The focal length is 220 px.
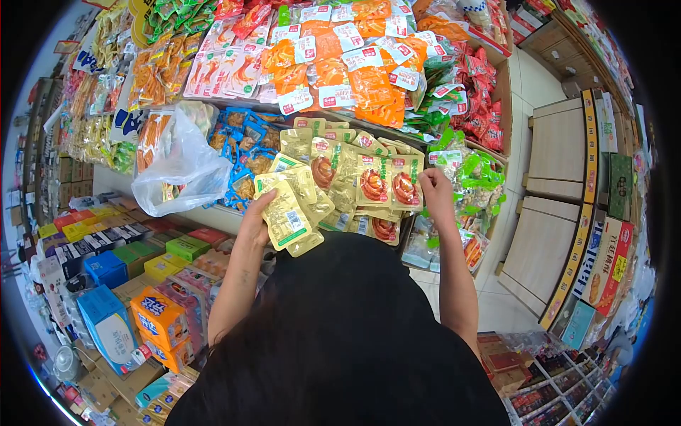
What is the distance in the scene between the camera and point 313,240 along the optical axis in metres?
0.41

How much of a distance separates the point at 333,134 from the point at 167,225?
1733 mm

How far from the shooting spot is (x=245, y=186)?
492 mm

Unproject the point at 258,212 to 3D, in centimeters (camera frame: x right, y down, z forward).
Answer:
(-13.3, -1.1, 38.4)

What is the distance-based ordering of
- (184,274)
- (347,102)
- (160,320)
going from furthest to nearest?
1. (184,274)
2. (160,320)
3. (347,102)

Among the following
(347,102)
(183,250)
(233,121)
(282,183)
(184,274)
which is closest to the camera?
(347,102)

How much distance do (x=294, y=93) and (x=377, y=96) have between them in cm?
15.0

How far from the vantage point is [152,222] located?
1.27 meters

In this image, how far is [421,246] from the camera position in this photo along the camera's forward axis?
1.644 feet

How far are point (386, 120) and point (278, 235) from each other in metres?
0.28

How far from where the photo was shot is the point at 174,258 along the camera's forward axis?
39.69 inches

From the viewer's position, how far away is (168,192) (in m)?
0.46

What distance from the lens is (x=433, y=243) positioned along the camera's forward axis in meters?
0.49

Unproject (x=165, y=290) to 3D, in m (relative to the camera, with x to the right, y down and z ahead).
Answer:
(-0.743, 0.322, 0.722)

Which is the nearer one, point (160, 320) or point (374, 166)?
point (374, 166)

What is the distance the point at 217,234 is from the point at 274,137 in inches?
45.83

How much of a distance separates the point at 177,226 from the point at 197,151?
165.5cm

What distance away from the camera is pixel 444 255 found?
36.6 centimetres

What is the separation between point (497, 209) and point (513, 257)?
46.92 inches

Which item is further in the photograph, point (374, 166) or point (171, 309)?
point (171, 309)

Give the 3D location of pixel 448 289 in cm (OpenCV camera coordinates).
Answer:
(21.7, 13.2, 34.8)

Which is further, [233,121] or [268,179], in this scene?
[233,121]

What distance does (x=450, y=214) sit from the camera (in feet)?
1.17
